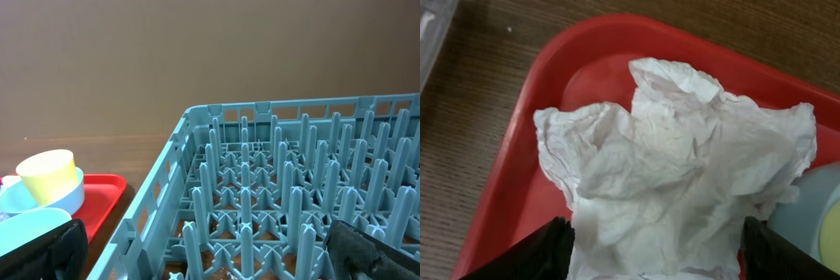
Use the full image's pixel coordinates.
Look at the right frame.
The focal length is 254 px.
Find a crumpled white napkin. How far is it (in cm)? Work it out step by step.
Location: (673, 155)
Opposite edges: (541, 168), (807, 168)
Size in pixels = 807 - 541 = 266 px
True size: about 12.7 cm
Distance from the camera = focal length * true size / size in pixels = 254 * 12.7 / 266 = 12.1 cm
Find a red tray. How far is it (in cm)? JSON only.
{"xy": [494, 194], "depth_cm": 10.6}
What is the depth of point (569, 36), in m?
0.117
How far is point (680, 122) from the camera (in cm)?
11.7
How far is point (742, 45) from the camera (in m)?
0.155
